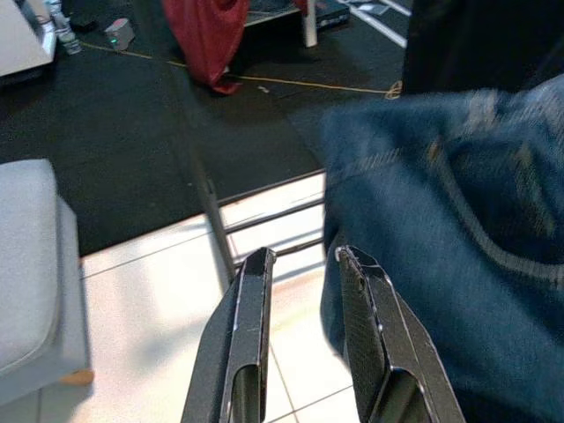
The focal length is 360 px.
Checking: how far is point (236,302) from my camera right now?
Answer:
about 0.080 metres
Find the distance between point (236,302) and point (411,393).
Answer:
about 0.039 metres
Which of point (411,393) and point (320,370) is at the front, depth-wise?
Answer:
point (411,393)
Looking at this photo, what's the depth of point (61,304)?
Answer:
about 0.695 metres
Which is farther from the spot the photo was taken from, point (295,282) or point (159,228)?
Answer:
point (159,228)
